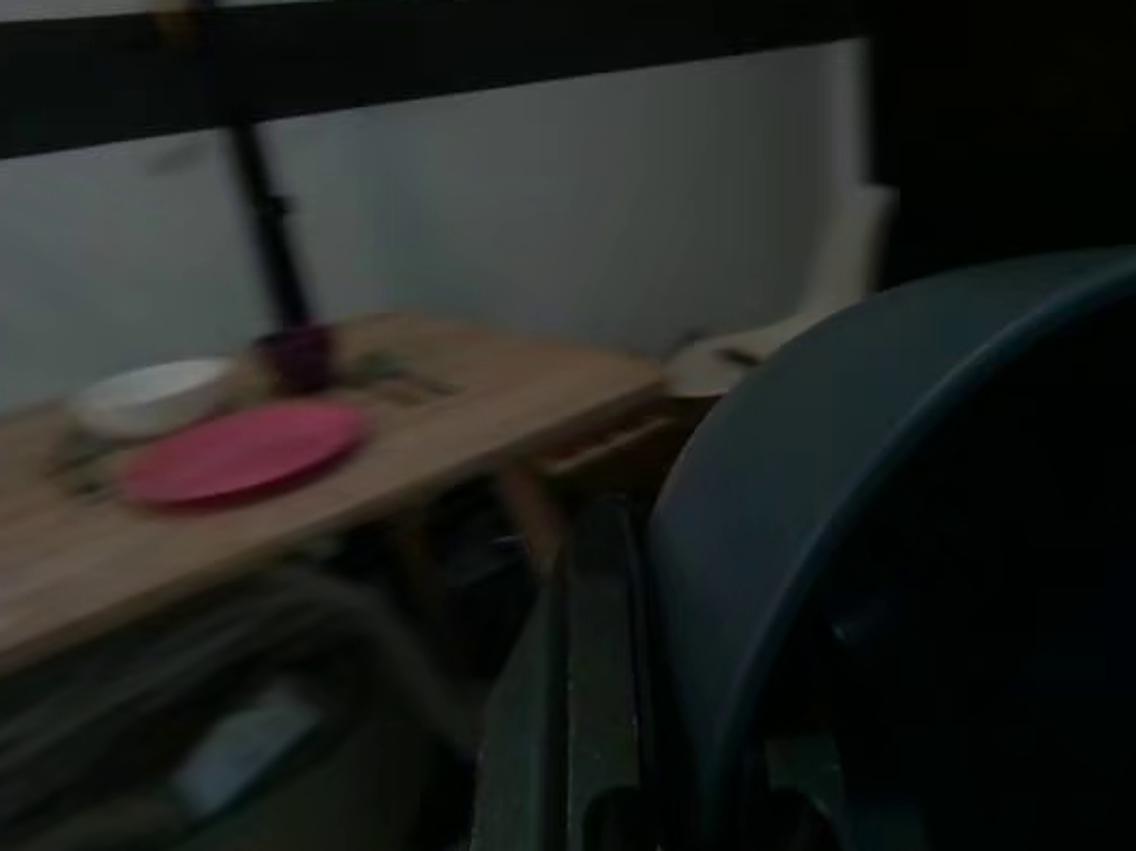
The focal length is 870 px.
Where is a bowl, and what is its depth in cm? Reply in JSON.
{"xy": [155, 399], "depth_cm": 85.9}
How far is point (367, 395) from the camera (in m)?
0.900
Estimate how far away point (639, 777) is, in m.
0.063
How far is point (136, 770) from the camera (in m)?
0.836
